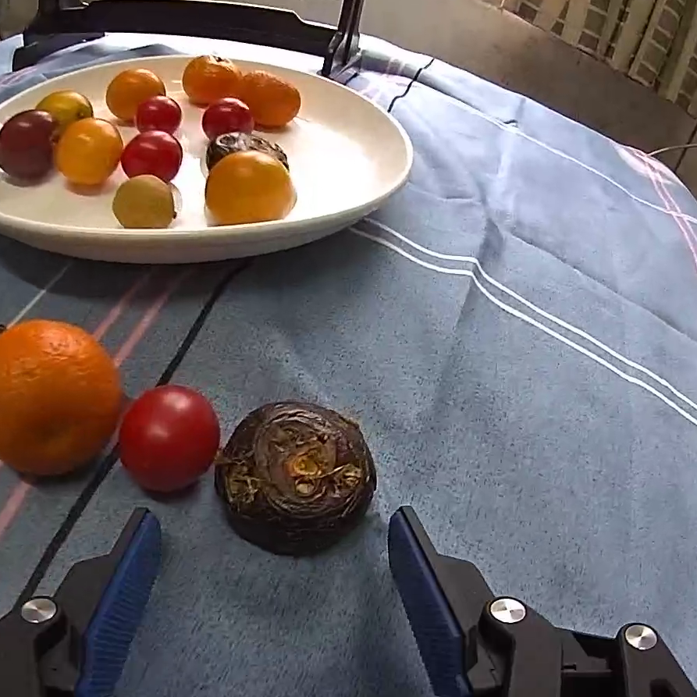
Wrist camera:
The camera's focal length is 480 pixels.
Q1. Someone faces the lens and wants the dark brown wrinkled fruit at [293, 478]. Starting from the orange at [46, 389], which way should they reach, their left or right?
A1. Left.

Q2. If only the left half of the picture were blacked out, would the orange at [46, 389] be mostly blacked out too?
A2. Yes.

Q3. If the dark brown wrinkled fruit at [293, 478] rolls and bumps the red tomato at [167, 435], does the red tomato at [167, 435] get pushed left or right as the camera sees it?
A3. Left.

